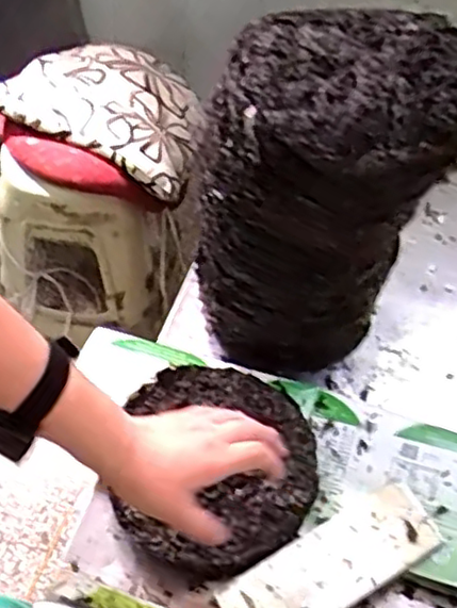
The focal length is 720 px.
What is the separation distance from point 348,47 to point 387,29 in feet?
0.134

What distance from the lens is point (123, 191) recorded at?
1.183m

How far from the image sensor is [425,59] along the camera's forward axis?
597 mm

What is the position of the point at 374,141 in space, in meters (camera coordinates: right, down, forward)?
(0.112, -0.125, 0.573)

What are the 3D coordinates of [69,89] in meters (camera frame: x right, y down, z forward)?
(-0.269, -0.361, 1.230)

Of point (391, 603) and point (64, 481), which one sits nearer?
point (391, 603)

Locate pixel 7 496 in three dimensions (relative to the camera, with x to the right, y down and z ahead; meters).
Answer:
(-0.417, 0.365, 1.334)

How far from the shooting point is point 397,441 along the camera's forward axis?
0.725m

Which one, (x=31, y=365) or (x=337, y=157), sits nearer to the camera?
(x=31, y=365)

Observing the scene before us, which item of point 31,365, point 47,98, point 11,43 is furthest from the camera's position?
point 11,43

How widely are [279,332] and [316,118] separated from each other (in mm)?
252

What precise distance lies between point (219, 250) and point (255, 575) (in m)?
0.304

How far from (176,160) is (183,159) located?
1.8cm

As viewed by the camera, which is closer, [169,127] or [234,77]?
[234,77]

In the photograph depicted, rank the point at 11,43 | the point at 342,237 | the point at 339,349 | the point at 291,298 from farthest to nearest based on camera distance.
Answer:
the point at 11,43
the point at 339,349
the point at 291,298
the point at 342,237

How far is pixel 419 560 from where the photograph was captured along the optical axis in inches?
25.73

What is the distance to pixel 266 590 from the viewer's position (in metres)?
0.634

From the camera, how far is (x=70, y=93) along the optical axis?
122.3 cm

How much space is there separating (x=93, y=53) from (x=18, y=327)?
950 millimetres

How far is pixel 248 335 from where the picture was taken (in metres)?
0.788

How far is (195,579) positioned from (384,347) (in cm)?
34.9

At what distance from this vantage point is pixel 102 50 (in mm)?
1322

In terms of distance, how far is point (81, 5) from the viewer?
1.842 metres
